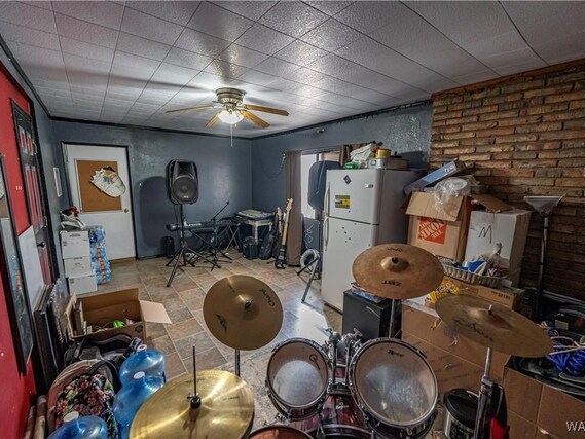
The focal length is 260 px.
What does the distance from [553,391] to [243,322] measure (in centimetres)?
158

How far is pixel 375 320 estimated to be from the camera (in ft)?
7.31

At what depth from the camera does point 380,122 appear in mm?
3244

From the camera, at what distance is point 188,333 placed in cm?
261

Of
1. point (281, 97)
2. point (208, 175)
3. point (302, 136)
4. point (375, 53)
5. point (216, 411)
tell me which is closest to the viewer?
point (216, 411)

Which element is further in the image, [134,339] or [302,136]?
[302,136]

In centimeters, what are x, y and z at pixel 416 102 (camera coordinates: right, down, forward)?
(134, -126, 282)

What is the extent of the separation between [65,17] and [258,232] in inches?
166

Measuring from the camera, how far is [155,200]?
4.88 metres

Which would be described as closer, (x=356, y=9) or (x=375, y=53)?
(x=356, y=9)

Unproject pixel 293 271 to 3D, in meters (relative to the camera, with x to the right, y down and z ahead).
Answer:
(0.02, 0.87, 4.36)

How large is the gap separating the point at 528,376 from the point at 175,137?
545 centimetres

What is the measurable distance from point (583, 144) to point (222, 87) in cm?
284

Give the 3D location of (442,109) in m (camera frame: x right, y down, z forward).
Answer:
(1.48, -1.08, 2.58)

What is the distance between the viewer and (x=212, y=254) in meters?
4.98

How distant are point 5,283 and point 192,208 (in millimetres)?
4038

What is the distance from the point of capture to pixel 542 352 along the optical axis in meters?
1.07

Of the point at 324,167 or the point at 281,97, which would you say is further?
the point at 324,167

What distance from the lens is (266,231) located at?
530 cm

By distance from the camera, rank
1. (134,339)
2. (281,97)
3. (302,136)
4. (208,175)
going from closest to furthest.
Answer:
(134,339) → (281,97) → (302,136) → (208,175)

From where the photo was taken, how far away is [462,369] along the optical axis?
1.80 m

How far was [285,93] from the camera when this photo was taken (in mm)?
2577

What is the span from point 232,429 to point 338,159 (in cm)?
359
